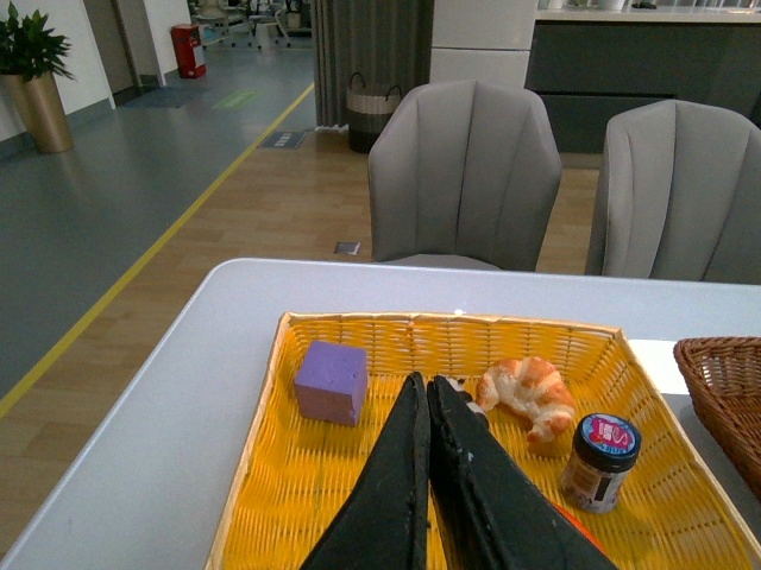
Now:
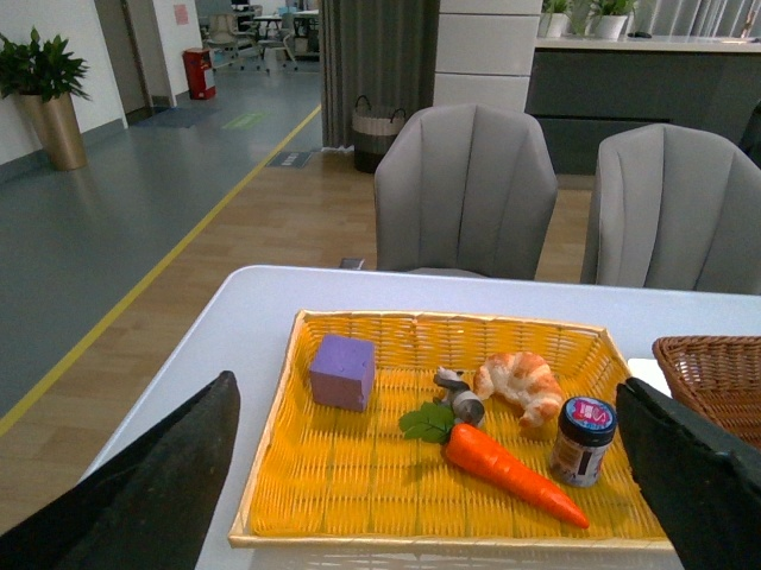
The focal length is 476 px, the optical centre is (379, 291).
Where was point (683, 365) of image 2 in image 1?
[705, 369]
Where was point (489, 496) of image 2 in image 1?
hidden
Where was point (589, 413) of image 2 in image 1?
[608, 434]
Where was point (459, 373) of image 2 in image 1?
[460, 381]
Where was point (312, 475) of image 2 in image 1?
[298, 501]
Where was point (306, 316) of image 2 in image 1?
[291, 319]
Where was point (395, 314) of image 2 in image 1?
[389, 315]
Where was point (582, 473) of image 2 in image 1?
[599, 499]
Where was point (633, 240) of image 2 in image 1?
[642, 225]
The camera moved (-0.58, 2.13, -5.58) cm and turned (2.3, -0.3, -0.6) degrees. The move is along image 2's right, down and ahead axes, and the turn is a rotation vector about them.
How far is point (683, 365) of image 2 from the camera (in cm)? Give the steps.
Match in image 1: (705, 369)
Lens distortion: small
Corrected for the turn = (705, 369) rotated by (-2.3, 0.3, 0.6) degrees = (710, 393)
Disparity in y = 393 - 365 = 28 px
Pixels from centre = 393 - 291 = 102 px
Depth = (focal length · move down - pixels from centre · move ahead) / disparity = (476 · 2.13 - 102 · (-5.58)) / 28 = (1013.88 - (-569.16)) / 28 = 1583.04 / 28 = 56.5 cm
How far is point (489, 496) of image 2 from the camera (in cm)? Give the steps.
Match in image 1: hidden, so can't triangulate
Depth by eye ≈ 45.0 cm
